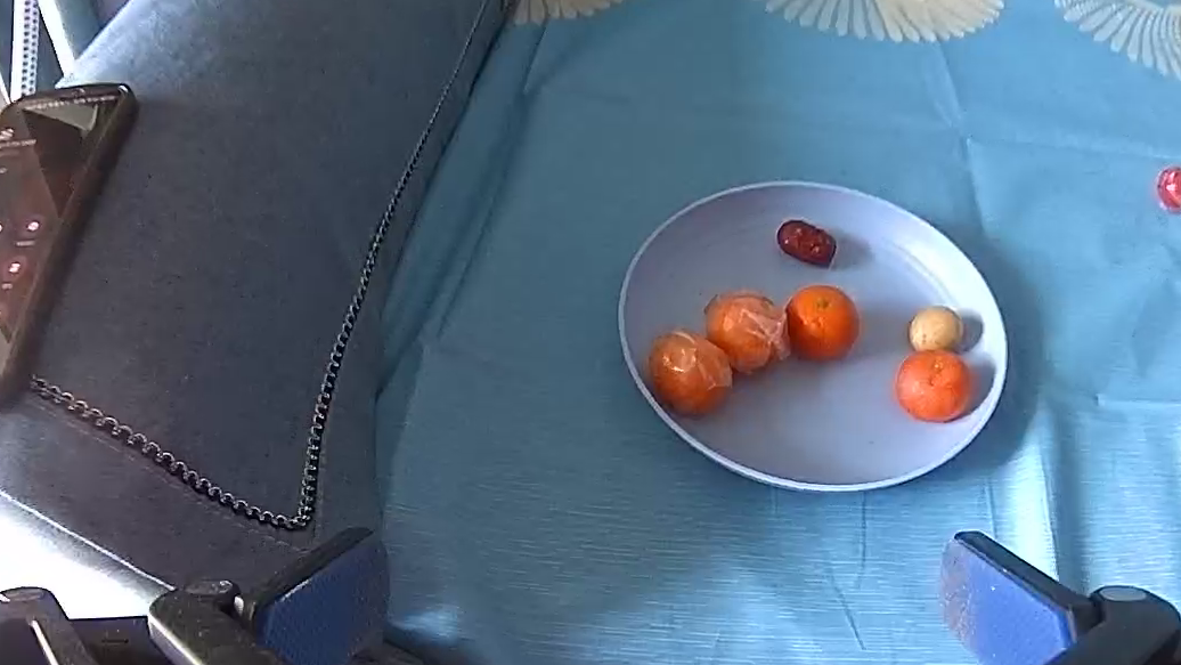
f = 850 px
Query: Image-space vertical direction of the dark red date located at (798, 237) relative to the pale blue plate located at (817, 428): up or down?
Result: up
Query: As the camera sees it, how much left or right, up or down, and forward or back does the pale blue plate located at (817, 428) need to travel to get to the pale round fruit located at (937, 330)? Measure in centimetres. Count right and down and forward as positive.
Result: [6.4, -4.6, 1.8]
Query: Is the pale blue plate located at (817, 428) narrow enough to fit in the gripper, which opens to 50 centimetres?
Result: Yes
